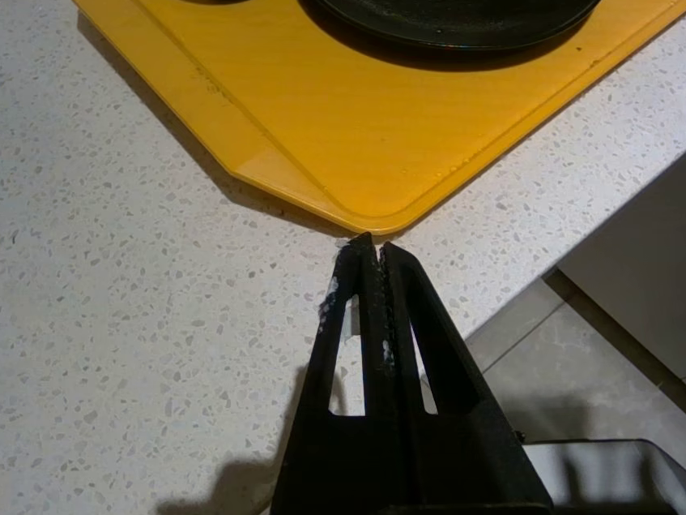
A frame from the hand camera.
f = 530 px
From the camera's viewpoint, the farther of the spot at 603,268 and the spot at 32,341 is the spot at 603,268.
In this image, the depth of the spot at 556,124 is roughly 295 millimetres.
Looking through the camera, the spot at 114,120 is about 295 millimetres away.
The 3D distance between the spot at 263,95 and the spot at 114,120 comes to 85 millimetres.
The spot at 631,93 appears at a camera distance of 306 millimetres.
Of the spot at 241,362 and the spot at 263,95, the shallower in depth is the spot at 241,362.
